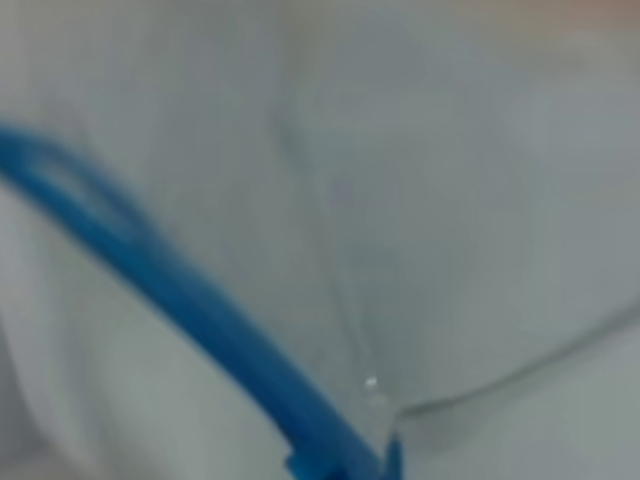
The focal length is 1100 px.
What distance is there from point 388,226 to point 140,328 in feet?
0.78

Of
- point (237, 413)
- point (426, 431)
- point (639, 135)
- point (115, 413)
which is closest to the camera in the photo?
point (639, 135)

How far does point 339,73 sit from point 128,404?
31.6cm

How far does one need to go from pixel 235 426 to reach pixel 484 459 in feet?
0.58

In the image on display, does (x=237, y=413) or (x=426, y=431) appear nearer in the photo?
(x=426, y=431)

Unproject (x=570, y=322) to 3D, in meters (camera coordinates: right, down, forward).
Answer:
(0.064, 0.021, 0.280)

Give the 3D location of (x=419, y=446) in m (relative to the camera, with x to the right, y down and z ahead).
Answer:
(0.032, 0.067, 0.358)

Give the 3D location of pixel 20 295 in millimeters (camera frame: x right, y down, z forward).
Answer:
(-190, 36, 710)

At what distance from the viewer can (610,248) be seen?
260 millimetres

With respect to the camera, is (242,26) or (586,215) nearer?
(586,215)

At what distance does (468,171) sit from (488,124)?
17 mm

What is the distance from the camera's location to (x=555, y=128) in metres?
0.26

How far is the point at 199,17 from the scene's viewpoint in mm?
401

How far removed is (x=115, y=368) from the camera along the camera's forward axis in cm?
59.4

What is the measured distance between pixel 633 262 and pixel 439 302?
8.1 cm

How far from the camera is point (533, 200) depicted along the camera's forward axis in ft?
0.91

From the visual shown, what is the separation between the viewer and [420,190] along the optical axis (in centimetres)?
31.7

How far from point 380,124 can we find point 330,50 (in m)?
0.03

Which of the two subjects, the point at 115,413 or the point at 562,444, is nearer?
the point at 562,444

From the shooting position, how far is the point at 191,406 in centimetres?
51.8

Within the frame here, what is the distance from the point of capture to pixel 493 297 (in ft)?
0.99

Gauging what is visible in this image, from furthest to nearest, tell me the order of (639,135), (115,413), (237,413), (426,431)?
(115,413) → (237,413) → (426,431) → (639,135)

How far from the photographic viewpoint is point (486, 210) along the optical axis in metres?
0.29
